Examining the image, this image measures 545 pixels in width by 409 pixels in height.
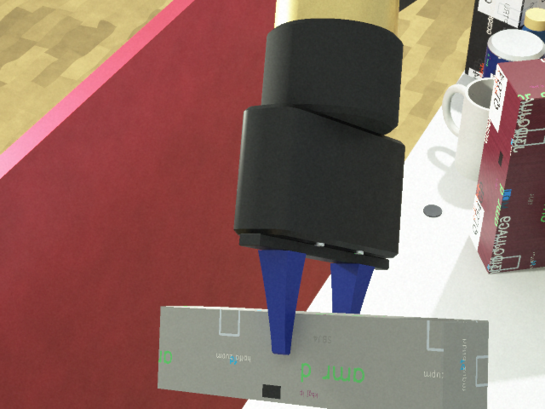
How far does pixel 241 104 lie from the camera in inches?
54.63

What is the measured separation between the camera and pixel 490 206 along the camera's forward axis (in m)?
1.125

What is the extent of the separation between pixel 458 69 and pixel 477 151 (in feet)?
6.086

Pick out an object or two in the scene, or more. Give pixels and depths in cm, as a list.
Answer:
- box (326, 359): 53.4 cm

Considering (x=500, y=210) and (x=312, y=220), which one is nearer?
(x=312, y=220)

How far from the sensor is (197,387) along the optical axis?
1.925 feet

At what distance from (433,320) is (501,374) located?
22.99 inches

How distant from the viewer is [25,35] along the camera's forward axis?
3.164m

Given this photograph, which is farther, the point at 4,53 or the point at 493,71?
the point at 4,53

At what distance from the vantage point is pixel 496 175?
43.21 inches

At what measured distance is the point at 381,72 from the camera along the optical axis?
0.557 m

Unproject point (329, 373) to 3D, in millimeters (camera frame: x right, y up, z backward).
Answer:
(27, -81, -532)

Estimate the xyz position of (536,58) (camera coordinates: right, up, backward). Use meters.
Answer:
(0.296, 0.164, -1.253)

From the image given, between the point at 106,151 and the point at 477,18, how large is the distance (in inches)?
20.95

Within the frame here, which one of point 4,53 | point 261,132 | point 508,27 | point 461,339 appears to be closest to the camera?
point 461,339

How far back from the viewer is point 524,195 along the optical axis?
1093 millimetres

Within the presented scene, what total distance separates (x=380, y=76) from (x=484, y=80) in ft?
2.381

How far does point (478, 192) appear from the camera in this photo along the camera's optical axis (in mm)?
1158
